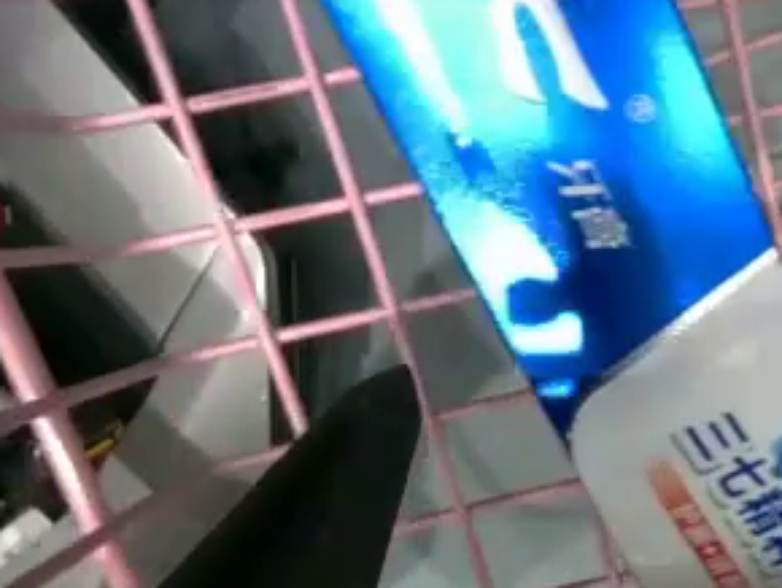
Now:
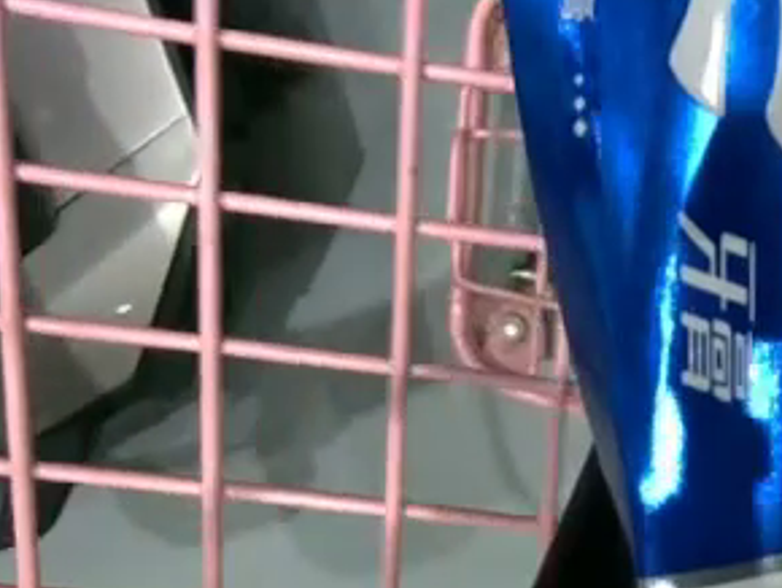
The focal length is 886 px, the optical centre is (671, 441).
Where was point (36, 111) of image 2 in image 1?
[111, 269]
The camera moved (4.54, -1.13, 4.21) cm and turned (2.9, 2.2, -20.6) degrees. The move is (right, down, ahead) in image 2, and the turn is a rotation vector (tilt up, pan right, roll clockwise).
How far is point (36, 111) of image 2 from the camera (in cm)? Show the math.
In image 1: (111, 269)
Lens distortion: small
Without the rotation = (111, 269) rotated by (-2.9, -2.2, 20.6) degrees = (162, 118)
Parallax in x = 162 - 36 = 126 px
Pixels from centre = 162 - 671 = -509 px
Depth = (focal length · move right - pixels from centre · move ahead) / parallax = (886 · 4.54 - (-509) · 4.21) / 126 = (4022.44 - (-2142.89)) / 126 = 6165.33 / 126 = 48.9 cm
